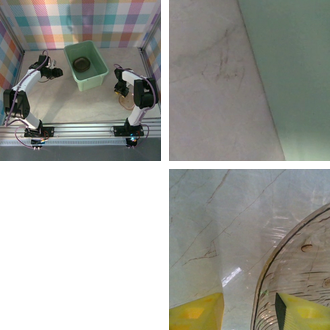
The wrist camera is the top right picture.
The distance between the camera and the surface at 258,8 comes out to 8.4 inches.
The depth of the surface at 192,104 is 8.6 inches.
Looking through the camera, the surface at 182,63 is about 8.4 inches away.
In the depth comparison of the surface at 172,106 and the surface at 246,116, the closer one is the surface at 172,106.
The surface at 185,63 has a depth from the camera of 8.5 inches.
The 3D distance between the surface at 232,3 and the surface at 192,104 comes to 3.8 inches.
Judging by eye, the surface at 232,3 is 9.4 inches from the camera.
The segment joining the surface at 172,106 and the surface at 258,8 has a length of 4.1 inches.
